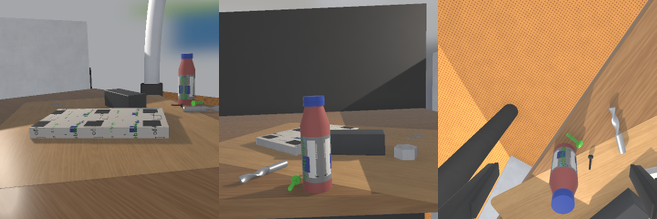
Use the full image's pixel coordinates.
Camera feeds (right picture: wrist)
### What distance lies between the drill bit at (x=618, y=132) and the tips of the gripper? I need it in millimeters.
roughly 256 mm

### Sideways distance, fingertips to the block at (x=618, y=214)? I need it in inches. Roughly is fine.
right 4 in

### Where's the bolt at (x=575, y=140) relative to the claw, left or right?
right

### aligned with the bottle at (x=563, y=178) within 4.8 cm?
no

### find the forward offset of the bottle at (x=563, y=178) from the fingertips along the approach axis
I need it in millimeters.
roughly 138 mm

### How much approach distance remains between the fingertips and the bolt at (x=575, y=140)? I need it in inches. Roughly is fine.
roughly 9 in

